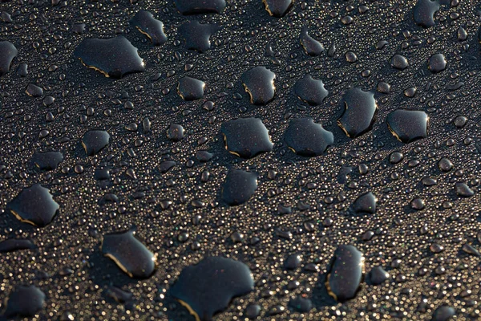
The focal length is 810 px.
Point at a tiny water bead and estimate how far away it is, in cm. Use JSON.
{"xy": [110, 56], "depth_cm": 12.7}
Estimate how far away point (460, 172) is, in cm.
12.0
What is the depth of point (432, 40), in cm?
12.9
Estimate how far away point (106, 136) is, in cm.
12.3
